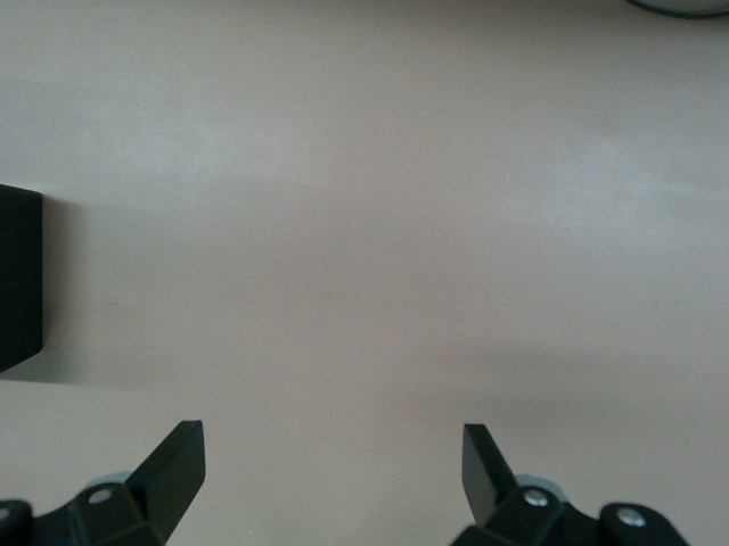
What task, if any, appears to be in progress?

No clear task; the gripper is empty.

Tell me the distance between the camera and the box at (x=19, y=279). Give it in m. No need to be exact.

It's roughly 0.54 metres from the lens.

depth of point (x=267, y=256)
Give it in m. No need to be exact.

Somewhere near 0.60 metres.

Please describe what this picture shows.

Two black gripper fingers extend over a plain, pale surface, with a black block-like object partly visible at the left edge and part of a dark-rimmed object at the top right corner.

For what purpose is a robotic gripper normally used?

Grasping and moving objects.

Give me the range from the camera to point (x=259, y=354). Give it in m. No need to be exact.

The camera is 0.61 metres from point (x=259, y=354).

